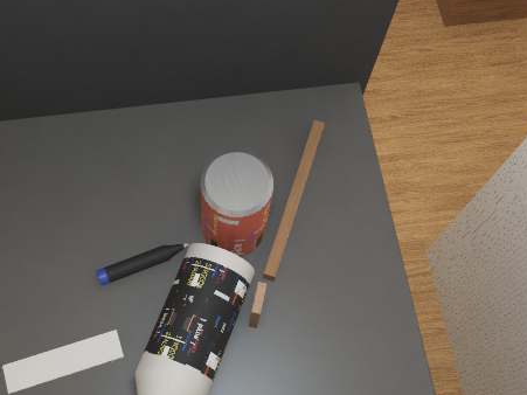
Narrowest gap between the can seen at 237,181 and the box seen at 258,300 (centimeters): 5
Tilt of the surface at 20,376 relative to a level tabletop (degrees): 0
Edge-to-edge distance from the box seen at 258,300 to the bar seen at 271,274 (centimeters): 2
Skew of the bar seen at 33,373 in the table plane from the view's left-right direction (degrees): 19
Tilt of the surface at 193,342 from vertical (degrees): 76
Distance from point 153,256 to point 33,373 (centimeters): 16
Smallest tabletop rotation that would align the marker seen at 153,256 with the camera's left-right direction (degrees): 24
